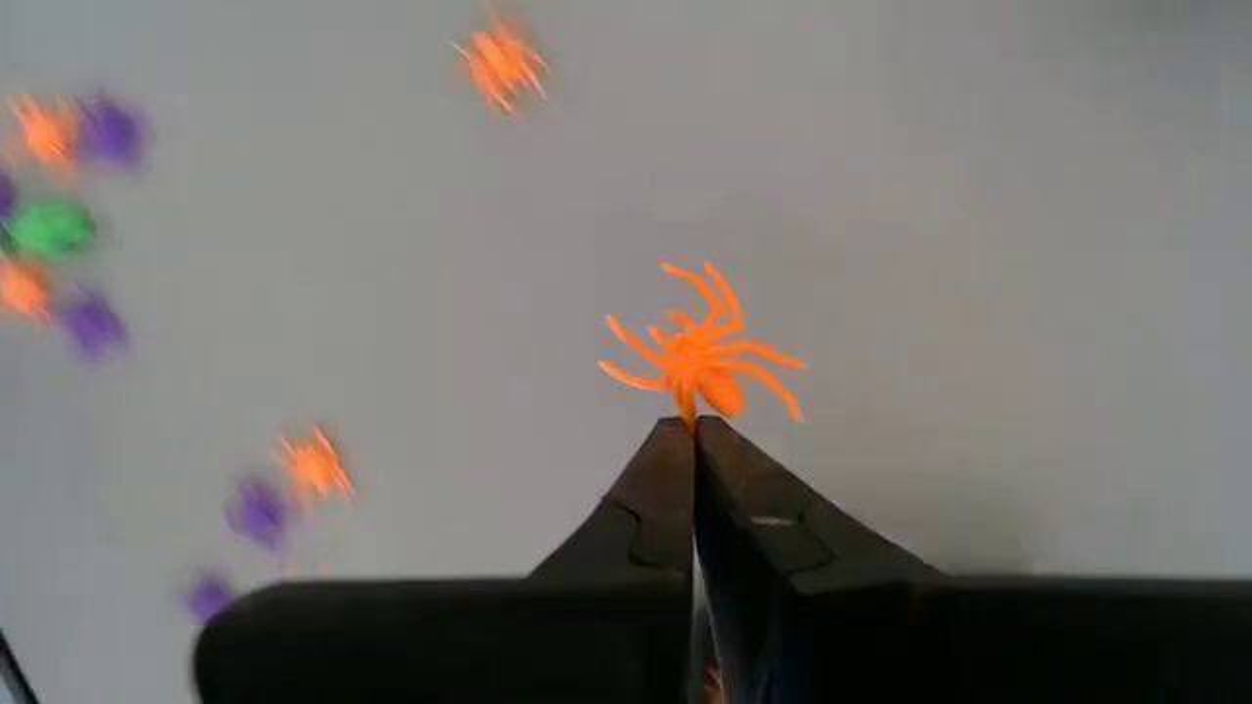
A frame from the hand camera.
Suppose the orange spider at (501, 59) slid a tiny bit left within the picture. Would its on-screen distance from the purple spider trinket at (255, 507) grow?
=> no
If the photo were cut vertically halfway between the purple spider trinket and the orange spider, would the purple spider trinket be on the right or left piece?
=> left
